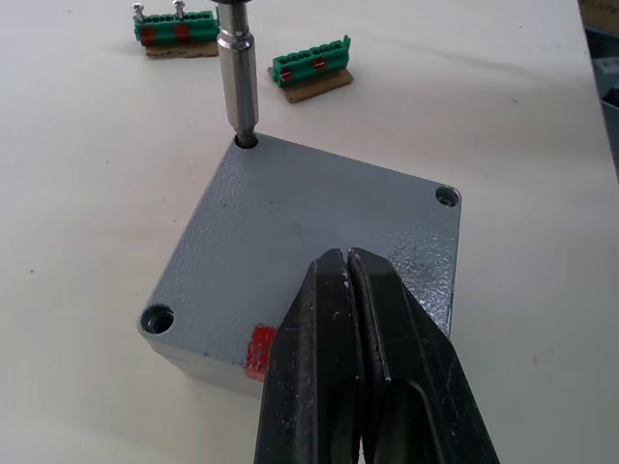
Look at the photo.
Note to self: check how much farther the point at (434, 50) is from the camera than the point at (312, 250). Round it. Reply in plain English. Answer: Around 14 cm deeper.
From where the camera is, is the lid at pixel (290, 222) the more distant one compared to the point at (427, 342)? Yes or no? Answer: yes
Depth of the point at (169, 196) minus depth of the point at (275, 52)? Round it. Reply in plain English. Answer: Estimated -6 cm.
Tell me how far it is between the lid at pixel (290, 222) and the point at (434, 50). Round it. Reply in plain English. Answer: roughly 20 cm
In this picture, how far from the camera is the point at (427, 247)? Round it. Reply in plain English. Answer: The point at (427, 247) sits about 11 cm away.
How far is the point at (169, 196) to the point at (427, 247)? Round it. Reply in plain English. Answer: roughly 12 cm
